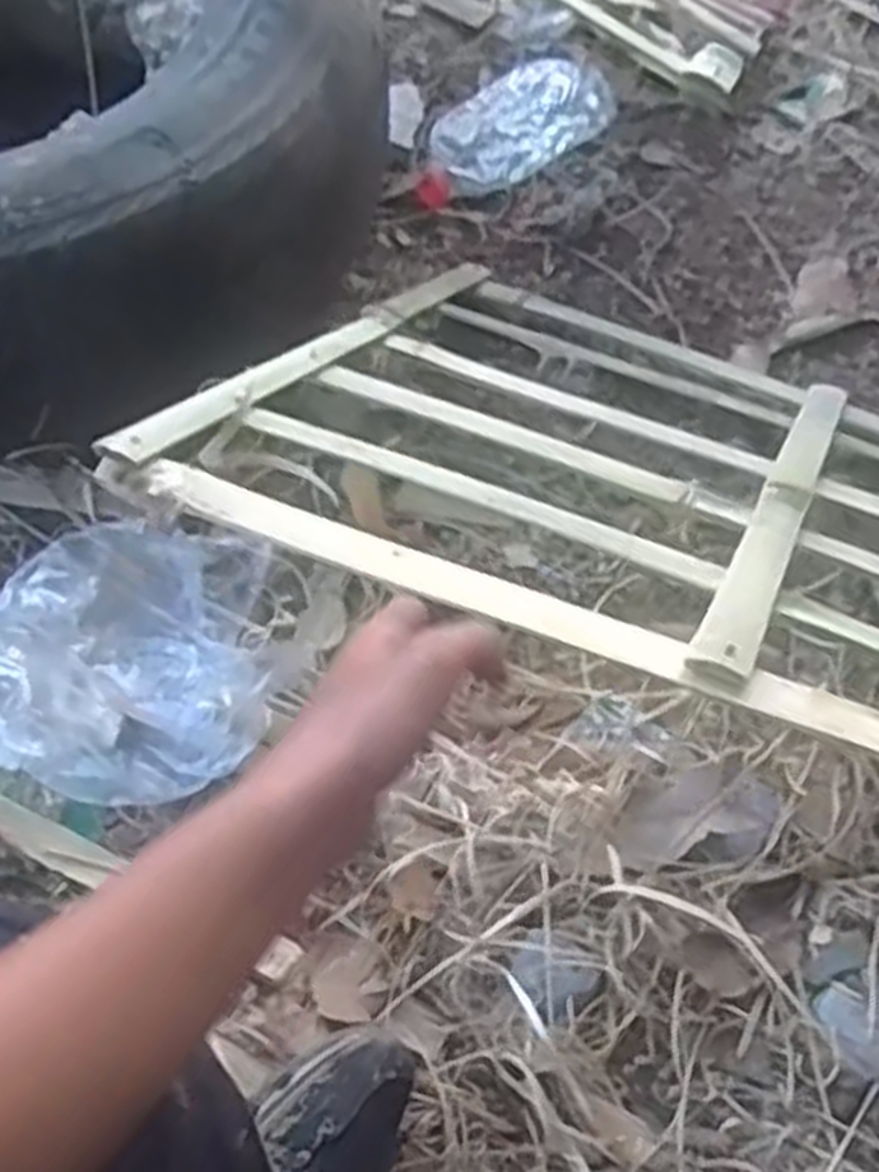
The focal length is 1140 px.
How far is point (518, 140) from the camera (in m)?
0.969
